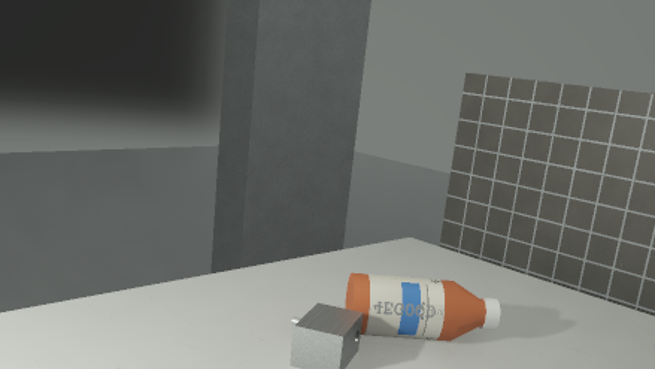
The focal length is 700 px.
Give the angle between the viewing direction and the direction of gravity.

79 deg

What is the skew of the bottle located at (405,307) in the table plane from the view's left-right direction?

4 deg

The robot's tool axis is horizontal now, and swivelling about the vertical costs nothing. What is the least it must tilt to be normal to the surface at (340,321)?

90 deg

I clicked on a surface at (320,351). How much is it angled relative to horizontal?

90 deg

